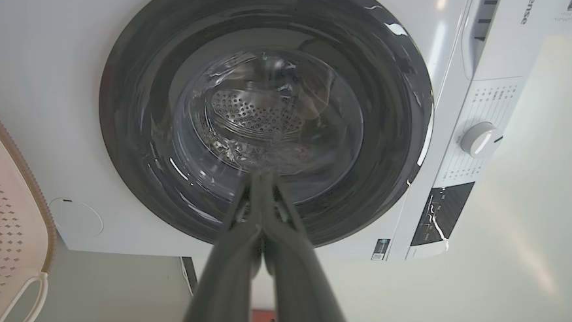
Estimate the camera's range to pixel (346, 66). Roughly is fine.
18 in.

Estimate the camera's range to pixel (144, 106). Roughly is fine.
18 in.

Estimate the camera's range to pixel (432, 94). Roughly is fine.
18 in.

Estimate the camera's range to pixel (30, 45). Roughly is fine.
17 in.

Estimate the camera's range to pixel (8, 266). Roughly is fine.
18 in.

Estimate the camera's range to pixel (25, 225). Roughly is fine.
19 in.

